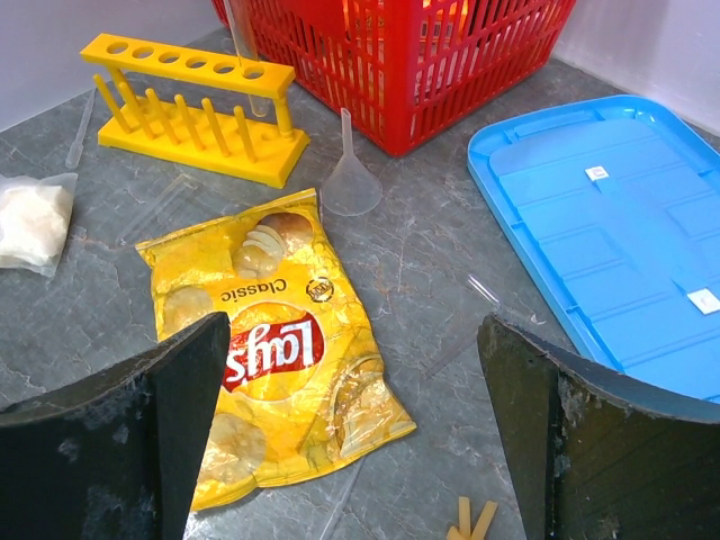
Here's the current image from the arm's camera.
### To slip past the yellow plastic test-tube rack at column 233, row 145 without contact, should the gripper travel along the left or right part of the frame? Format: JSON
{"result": "right"}

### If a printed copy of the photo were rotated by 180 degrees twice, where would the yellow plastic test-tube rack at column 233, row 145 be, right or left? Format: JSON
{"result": "left"}

